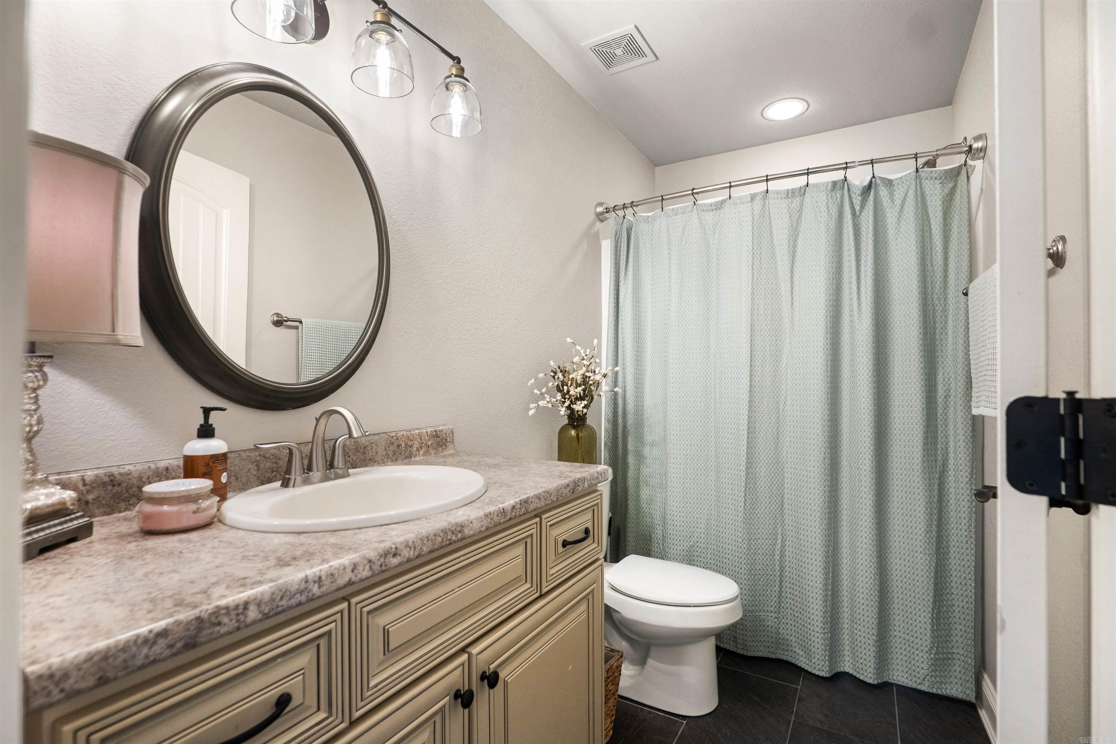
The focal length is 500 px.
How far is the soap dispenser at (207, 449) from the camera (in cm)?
101.5
